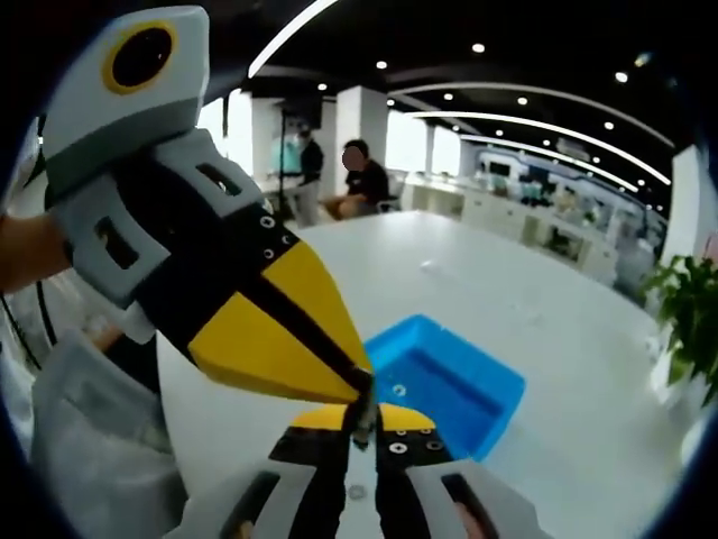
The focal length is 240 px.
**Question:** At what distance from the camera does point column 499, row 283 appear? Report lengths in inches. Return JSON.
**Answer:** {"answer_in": 20.3}

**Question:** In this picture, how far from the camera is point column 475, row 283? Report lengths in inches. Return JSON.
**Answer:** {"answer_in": 20.1}

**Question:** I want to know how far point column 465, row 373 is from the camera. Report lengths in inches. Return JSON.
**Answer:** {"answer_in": 10.4}

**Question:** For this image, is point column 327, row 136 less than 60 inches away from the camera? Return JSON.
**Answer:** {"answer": false}

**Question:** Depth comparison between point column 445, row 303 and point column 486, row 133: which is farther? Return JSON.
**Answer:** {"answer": "point column 486, row 133"}

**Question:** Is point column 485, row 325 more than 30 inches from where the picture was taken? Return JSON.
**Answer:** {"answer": false}

